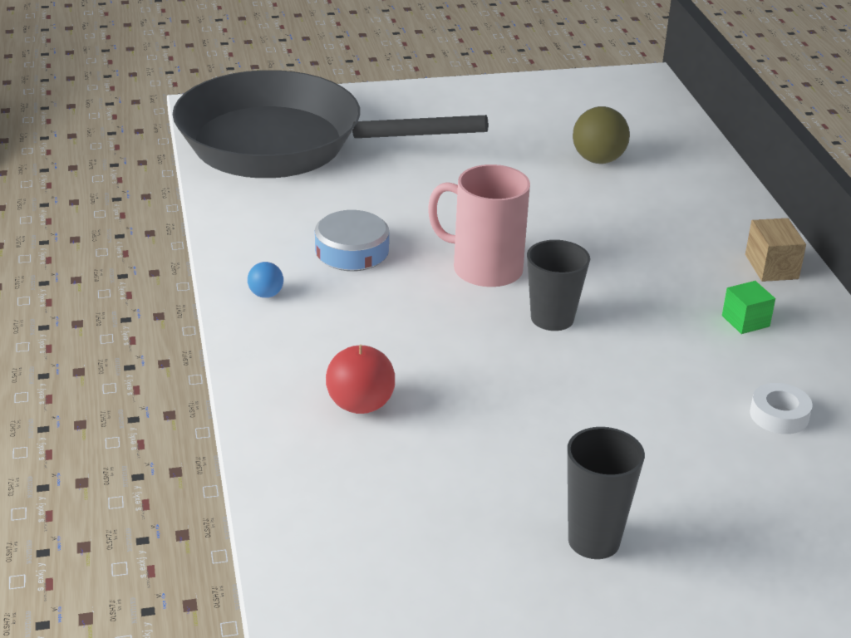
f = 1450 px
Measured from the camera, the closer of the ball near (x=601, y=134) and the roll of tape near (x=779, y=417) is the roll of tape.
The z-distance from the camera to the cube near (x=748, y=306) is 1.54m.
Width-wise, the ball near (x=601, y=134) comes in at 0.07m.
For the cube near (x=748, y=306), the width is 0.05m.
